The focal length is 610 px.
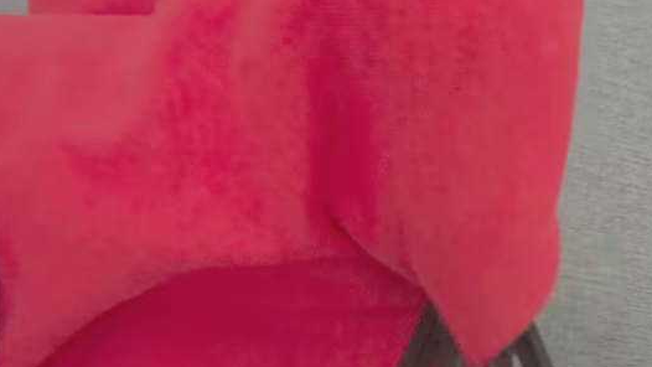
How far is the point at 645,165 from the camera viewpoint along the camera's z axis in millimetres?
234

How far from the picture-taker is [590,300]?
20.8 centimetres

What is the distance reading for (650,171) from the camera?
0.762 feet

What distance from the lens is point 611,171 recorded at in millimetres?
231

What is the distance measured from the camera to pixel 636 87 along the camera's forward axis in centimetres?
25.0
